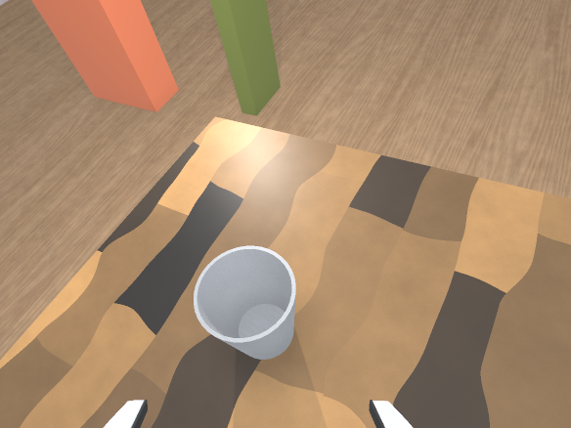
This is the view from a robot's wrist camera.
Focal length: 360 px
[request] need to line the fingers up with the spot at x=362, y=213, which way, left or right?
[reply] Right
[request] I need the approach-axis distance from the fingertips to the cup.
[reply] About 6.8 in
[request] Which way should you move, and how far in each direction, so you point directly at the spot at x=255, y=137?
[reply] Left 0.2 in and up 5.5 in
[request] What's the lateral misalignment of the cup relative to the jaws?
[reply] Left 0.4 in
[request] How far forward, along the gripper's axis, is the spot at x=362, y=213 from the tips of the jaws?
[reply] About 9.4 in
